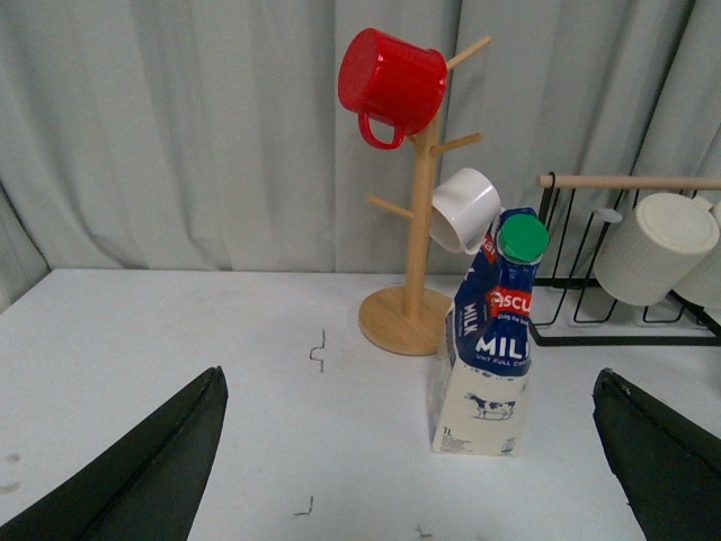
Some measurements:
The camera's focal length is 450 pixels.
Compared with pixel (503, 393), pixel (388, 245) is farther from the lens by 10.8 in.
The distance separating pixel (503, 393) and pixel (318, 179) is roughly 13.0 in.
Depth-wise, of pixel (704, 319) and pixel (246, 378), the nearer is pixel (246, 378).
Looking through the camera, pixel (318, 179) is about 21.2 in away.
Pixel (606, 280) is at a depth of 19.1 in.
From pixel (82, 186) to pixel (704, 319) it is 30.8 in.
Pixel (82, 186) appears at a camera distance of 21.6 in.
The segment joining pixel (388, 245) and pixel (246, 378) has a length of 10.0 in.
